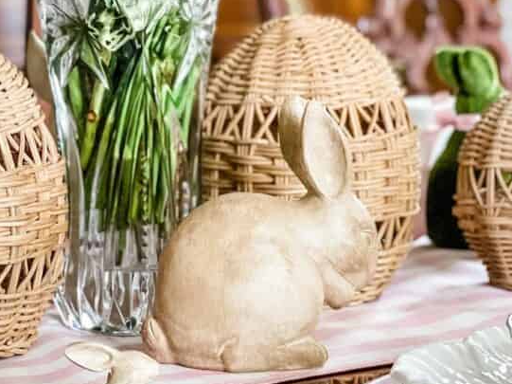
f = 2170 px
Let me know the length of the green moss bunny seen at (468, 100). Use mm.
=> 146 millimetres
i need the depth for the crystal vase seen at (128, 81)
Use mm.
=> 1360 millimetres
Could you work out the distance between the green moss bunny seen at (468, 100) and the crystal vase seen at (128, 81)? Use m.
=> 0.328 metres
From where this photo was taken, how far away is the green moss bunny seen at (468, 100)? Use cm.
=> 157.5 centimetres
